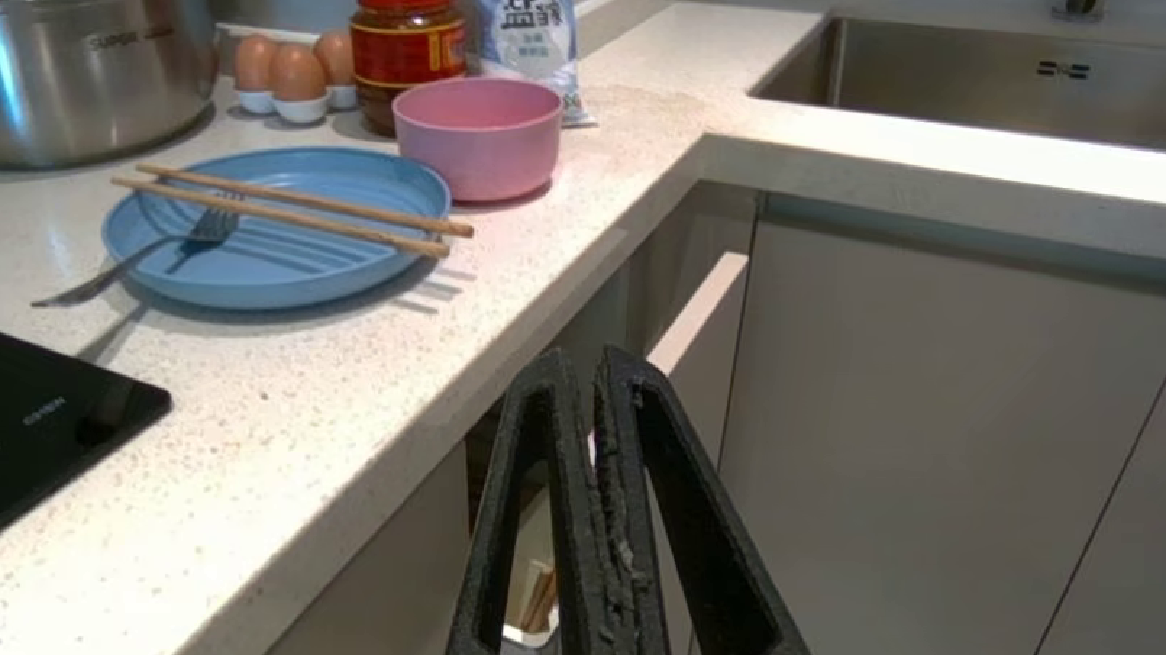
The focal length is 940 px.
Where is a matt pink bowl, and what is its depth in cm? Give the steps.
Position in the image: (478, 132)
Edges: (399, 140), (558, 140)
Apparent span = 558 − 399 = 159 px
Actual span ≈ 10.4 cm
Distance = focal length × actual span ÷ apparent span = 940 × 10.4 ÷ 159 = 61.5 cm
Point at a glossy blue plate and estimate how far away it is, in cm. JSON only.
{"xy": [228, 277], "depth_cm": 53.1}
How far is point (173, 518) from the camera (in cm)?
38.1
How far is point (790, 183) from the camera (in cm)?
72.6
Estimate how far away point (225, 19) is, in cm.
86.5
